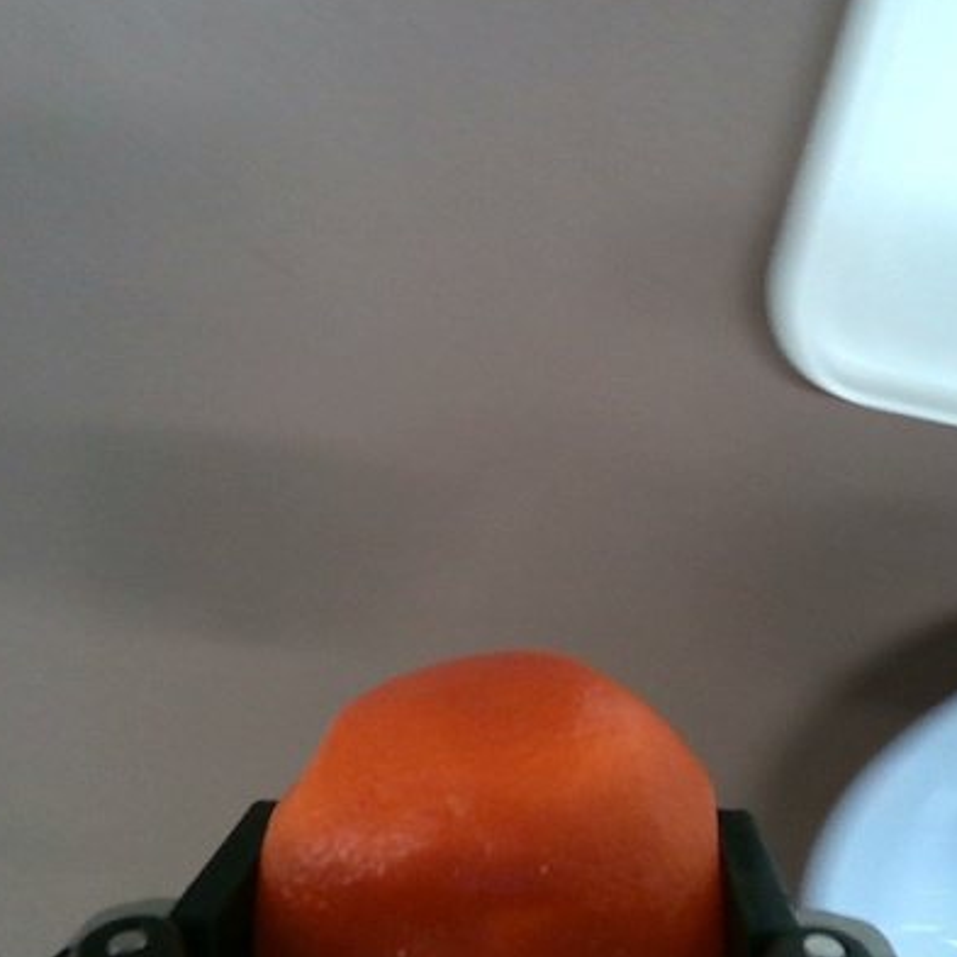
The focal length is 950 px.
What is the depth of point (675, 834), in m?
0.127
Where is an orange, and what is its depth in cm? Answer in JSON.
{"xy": [490, 894], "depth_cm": 11.6}
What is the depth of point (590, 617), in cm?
32.6
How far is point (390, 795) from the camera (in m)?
0.127
